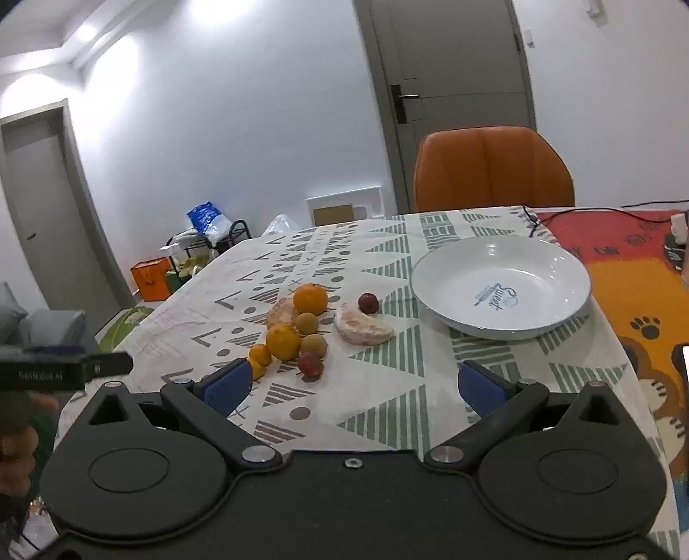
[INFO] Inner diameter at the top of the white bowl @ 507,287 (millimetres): 190 mm
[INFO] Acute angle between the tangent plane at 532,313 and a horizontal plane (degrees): 4°
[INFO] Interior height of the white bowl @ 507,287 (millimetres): 32 mm
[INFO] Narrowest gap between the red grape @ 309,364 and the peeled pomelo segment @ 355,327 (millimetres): 43 mm
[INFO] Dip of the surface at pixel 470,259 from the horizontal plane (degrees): 39°
